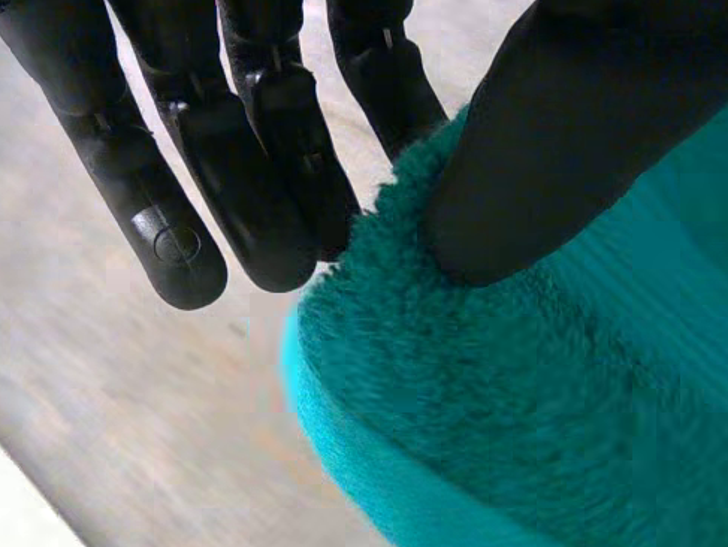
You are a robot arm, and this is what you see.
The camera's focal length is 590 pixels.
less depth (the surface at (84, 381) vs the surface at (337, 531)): the surface at (337, 531)
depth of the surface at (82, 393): 71.1 cm
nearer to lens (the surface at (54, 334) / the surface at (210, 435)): the surface at (210, 435)
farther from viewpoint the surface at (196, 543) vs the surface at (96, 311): the surface at (96, 311)
